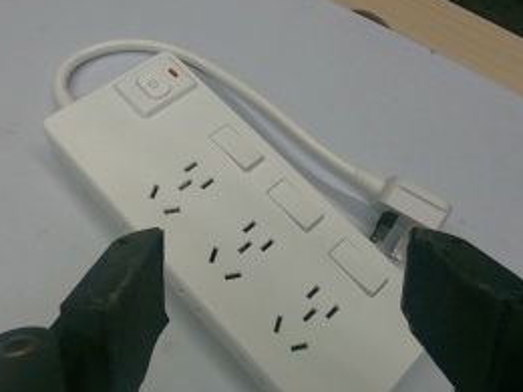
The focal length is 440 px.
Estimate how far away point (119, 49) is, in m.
0.28
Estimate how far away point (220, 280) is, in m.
0.20
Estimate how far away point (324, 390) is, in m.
0.19
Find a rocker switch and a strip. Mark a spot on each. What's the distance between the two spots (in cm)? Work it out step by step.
Rocker switch: at (153, 87), depth: about 24.0 cm
Strip: at (242, 256), depth: about 20.9 cm
Gap across the image: about 10.3 cm
Depth gap = 24.0 - 20.9 = 3.1 cm
Distance = sqrt(gap across the image^2 + depth gap^2) = sqrt(10.3^2 + 3.1^2) = 10.8 cm
